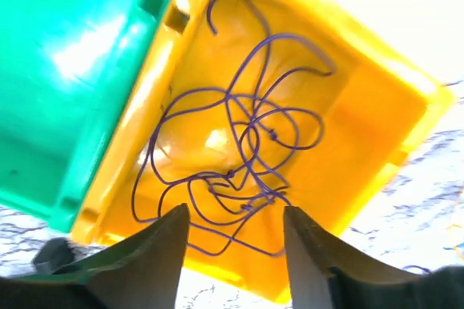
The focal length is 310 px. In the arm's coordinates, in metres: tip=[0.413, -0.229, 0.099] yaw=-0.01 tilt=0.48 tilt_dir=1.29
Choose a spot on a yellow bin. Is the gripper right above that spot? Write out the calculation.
Yellow bin: pixel (378, 105)
Where the gripper would land: (229, 164)
Gap right in the image ≈ 0.075 m
Gap up in the image ≈ 0.047 m
Image right, in the arm's axes = (cos(yaw), sin(yaw)) = (cos(-0.01), sin(-0.01)) = (1.000, -0.010)
Image up, in the arm's axes = (-sin(yaw), cos(yaw)) = (0.010, 1.000)
Move = gap right · image right + gap up · image up = 0.075 · (1.000, -0.010) + 0.047 · (0.010, 1.000) = (0.075, 0.046) m
New position = tip + move = (0.413, -0.229) + (0.075, 0.046) = (0.488, -0.183) m
Distance to move = √(0.075² + 0.046²) = 0.088 m
Lined up (within 0.02 m)? 0.088 ≥ 0.02, so no
